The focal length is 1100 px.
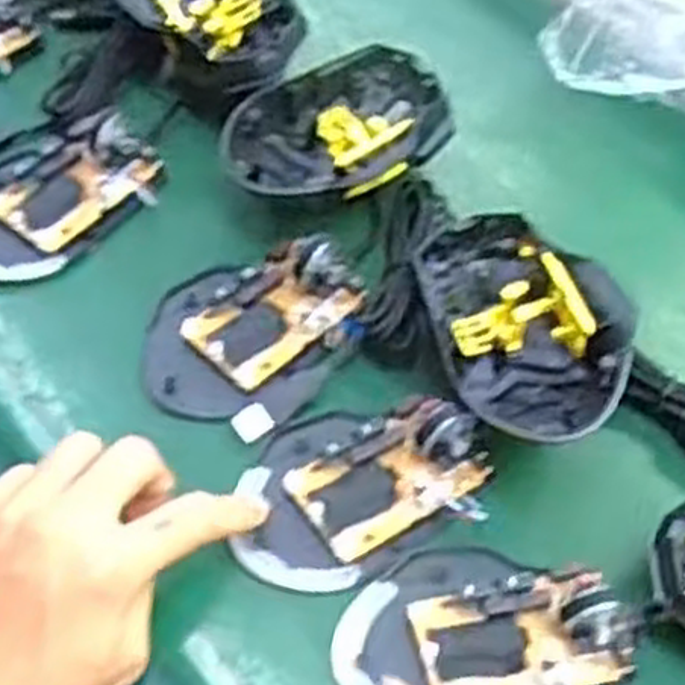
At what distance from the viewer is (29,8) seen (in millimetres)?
592

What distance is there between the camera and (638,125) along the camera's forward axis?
0.605m

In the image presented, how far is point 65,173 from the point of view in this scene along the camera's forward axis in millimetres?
531

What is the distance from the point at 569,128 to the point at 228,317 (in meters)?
0.229

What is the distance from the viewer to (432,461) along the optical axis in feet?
1.481

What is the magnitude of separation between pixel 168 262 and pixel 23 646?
0.699ft

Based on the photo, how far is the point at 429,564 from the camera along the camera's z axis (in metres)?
0.430

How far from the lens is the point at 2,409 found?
0.465 metres

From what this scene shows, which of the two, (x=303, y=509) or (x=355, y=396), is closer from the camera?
(x=303, y=509)

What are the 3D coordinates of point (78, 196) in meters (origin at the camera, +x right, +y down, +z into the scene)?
(-0.126, -0.069, 0.527)

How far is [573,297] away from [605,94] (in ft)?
0.588

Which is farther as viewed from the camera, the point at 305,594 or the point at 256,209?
the point at 256,209

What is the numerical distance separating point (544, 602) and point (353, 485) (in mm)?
87

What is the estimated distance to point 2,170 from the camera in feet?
1.761

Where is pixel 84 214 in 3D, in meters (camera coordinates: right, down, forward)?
(-0.122, -0.060, 0.522)

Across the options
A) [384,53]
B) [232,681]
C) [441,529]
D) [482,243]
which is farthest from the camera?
[384,53]

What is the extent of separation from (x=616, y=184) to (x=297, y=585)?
28.8 centimetres

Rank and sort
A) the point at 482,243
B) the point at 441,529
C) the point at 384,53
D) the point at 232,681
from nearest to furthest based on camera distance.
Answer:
1. the point at 232,681
2. the point at 441,529
3. the point at 482,243
4. the point at 384,53

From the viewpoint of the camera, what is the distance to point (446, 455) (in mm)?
447

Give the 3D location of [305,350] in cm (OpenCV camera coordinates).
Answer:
(-1.6, 0.4, 48.4)

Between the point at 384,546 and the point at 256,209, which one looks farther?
the point at 256,209

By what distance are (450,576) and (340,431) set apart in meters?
0.082

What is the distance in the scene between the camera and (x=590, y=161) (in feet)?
1.956
